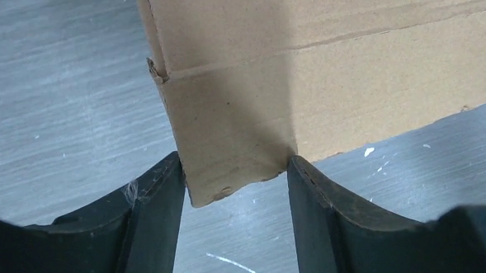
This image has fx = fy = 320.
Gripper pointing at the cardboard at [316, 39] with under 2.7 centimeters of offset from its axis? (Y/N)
N
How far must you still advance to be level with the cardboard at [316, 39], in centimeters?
about 1.9 centimeters
